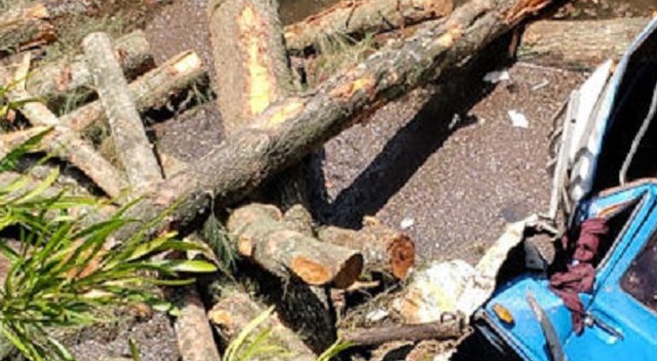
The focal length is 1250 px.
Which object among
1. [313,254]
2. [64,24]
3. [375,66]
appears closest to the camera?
[313,254]

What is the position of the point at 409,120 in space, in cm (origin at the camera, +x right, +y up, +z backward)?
(66, 48, -1006)

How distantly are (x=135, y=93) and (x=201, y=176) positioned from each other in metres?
1.87

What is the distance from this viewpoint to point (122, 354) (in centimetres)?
813

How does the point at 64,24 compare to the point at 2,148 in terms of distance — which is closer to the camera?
the point at 2,148

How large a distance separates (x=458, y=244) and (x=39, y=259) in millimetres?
5886

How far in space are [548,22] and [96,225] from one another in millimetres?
7391

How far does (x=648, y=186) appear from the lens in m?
8.19

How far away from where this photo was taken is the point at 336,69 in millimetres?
10022

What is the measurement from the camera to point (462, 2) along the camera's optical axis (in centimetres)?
1098

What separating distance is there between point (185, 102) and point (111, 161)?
1.12m

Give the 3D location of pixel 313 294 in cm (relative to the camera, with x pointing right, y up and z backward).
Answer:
(-10, -75, -824)

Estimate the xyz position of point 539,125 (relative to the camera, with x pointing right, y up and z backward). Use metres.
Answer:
(1.68, 0.44, -9.90)

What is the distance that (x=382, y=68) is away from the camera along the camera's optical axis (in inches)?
360

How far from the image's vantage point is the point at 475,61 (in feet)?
32.6

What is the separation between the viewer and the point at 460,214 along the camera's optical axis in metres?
9.36

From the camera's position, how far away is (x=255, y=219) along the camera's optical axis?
827cm

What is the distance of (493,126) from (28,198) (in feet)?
21.5

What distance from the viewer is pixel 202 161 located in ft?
27.3

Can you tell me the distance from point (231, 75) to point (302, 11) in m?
1.87

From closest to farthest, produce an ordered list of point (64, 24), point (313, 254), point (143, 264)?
point (143, 264)
point (313, 254)
point (64, 24)

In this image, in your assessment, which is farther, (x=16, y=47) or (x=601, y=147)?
(x=16, y=47)

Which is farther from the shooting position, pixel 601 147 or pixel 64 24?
pixel 64 24
